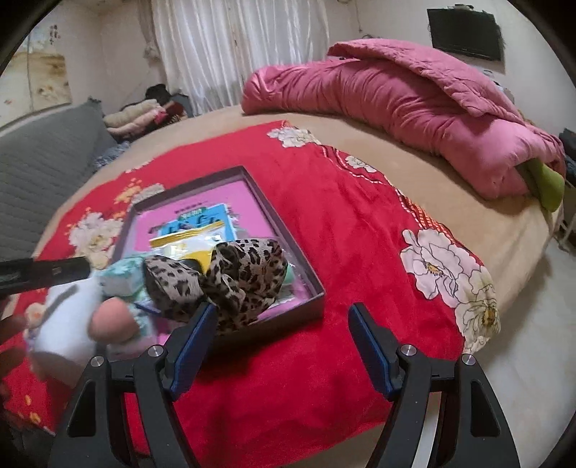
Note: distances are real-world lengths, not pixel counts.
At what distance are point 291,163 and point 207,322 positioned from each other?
38.6 cm

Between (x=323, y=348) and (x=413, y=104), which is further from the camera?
(x=413, y=104)

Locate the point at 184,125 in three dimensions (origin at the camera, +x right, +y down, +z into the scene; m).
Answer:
(-0.667, -0.810, 1.217)

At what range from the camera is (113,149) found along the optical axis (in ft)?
3.720

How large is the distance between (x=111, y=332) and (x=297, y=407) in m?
0.162

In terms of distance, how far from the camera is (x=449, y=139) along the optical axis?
11.86 inches

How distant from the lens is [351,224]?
0.260 metres

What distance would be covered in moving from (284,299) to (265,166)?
31.9cm

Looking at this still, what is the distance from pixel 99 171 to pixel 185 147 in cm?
76.3

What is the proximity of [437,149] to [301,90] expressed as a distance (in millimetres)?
678

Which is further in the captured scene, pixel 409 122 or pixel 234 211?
pixel 409 122

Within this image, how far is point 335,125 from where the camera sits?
2.149ft

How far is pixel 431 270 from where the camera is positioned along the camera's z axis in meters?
0.205

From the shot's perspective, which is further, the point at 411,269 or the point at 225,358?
the point at 411,269

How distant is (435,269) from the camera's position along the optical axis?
0.205 meters

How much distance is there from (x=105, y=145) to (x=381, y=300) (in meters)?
1.999

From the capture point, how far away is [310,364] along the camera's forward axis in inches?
5.98

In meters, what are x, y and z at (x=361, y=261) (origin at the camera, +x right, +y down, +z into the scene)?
(0.079, 0.015, 0.216)

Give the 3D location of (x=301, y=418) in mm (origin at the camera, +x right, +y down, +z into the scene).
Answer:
(12, 127, 127)

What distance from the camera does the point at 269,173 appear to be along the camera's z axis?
0.405 metres

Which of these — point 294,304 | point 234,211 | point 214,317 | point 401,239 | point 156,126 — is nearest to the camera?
point 214,317

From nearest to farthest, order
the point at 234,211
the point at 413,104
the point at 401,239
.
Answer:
the point at 401,239 → the point at 234,211 → the point at 413,104

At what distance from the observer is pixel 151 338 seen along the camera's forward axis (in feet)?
0.543
